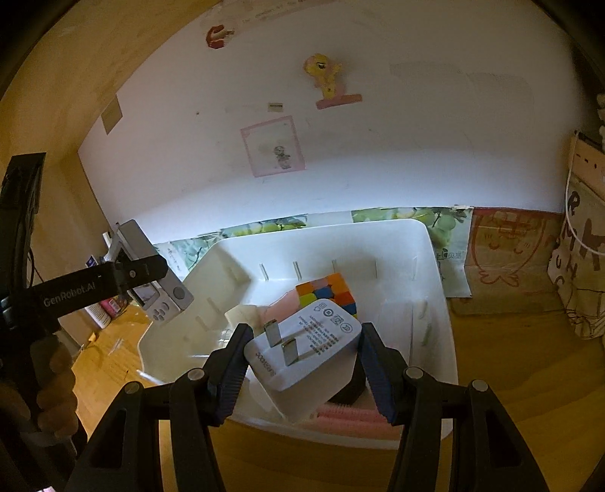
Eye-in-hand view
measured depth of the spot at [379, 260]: 30.7 cm
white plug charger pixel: [302, 352]
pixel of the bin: [434, 265]
